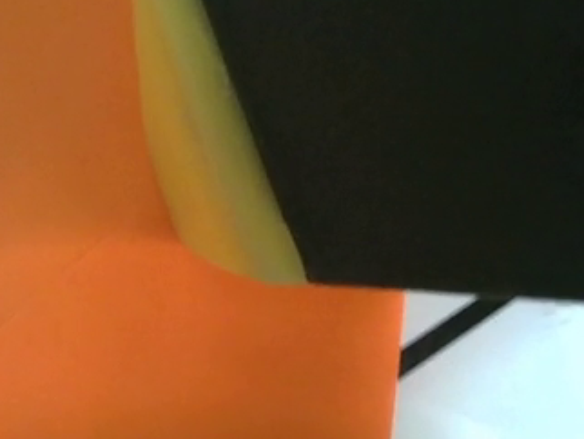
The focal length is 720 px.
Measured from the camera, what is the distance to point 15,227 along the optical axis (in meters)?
0.108

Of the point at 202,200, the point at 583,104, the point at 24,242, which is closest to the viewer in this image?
the point at 583,104

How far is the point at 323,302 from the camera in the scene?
0.370 ft

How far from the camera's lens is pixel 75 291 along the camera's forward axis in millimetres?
107

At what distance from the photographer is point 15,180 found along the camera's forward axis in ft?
0.360

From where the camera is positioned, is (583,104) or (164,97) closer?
(583,104)

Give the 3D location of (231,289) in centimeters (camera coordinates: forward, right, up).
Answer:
(11.1, -0.9, -1.1)

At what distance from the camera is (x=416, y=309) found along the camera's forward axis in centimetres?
11.8

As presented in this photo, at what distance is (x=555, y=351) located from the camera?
0.397ft

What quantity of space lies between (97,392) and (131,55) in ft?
0.178

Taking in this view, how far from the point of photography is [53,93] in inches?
4.50

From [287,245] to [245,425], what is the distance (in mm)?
57

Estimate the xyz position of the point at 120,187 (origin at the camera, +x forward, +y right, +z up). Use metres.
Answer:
(0.112, -0.027, 0.005)

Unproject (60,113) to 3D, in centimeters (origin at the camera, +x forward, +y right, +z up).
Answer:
(11.4, -3.7, 1.7)

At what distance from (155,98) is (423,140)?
0.037m

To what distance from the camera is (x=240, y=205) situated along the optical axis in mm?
59

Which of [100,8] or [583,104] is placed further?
[100,8]

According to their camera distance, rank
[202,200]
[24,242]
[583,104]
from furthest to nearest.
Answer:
1. [24,242]
2. [202,200]
3. [583,104]

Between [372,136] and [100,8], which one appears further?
[100,8]

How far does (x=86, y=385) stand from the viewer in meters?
0.104

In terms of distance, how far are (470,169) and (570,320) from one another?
87 mm
